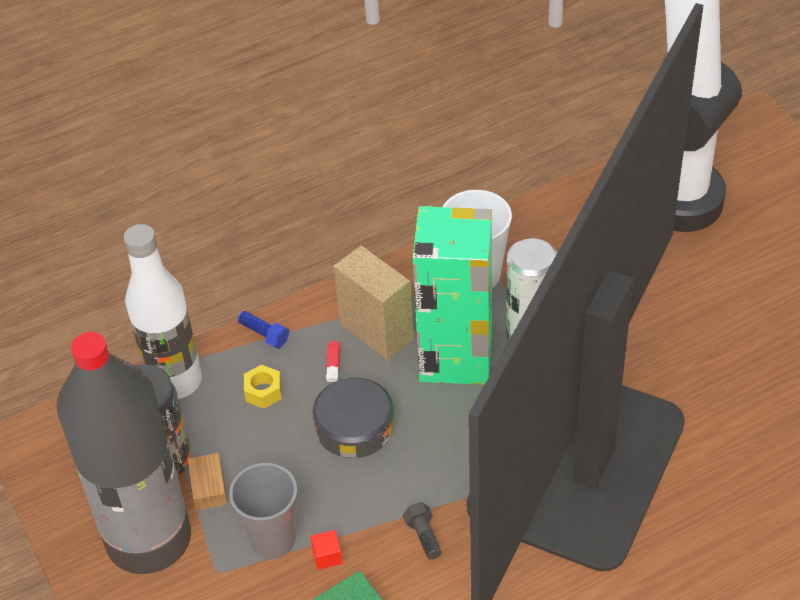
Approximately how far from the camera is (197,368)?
168.5 cm

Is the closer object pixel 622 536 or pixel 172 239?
pixel 622 536

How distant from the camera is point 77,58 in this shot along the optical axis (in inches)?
126.80

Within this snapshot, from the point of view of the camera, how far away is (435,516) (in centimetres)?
158.1

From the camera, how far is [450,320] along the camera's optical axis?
160.6 centimetres

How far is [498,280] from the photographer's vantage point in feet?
5.83

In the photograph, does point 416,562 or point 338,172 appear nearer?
point 416,562

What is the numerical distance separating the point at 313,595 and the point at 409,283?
0.35m

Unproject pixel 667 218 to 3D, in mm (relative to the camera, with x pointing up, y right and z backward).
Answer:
(85, 278, -1623)

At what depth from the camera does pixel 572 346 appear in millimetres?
1384

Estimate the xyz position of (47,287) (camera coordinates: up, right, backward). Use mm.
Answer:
(23, -637, -2818)

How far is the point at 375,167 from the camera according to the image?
298.0 cm

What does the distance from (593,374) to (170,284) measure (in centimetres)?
44.3

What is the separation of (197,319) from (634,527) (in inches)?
53.31

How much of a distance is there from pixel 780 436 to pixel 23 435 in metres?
0.80

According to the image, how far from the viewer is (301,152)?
301.4 centimetres

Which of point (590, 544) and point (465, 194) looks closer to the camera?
point (590, 544)
